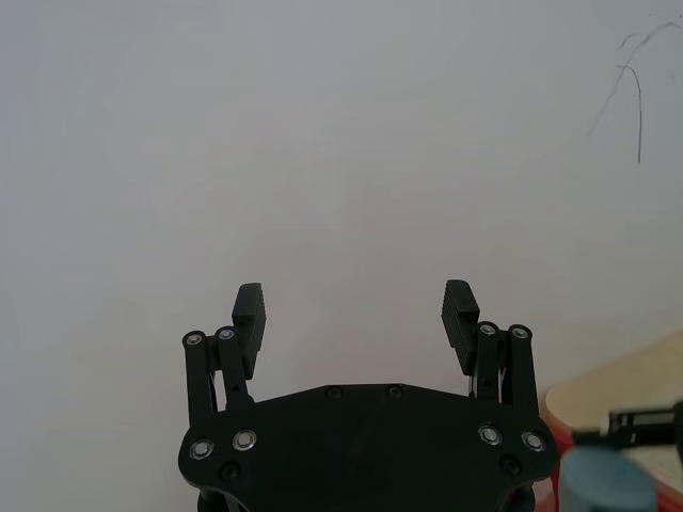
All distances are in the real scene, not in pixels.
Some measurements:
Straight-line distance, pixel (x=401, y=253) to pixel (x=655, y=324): 398 millimeters.
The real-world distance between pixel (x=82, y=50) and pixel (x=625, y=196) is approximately 577 millimeters.
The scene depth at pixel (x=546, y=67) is 440 millimeters.
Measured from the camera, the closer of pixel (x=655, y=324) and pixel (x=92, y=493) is pixel (x=92, y=493).
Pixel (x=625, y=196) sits 509 millimeters from the camera.
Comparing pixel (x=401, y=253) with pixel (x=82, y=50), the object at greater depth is pixel (x=401, y=253).
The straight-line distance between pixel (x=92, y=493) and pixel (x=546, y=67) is 565 millimeters.
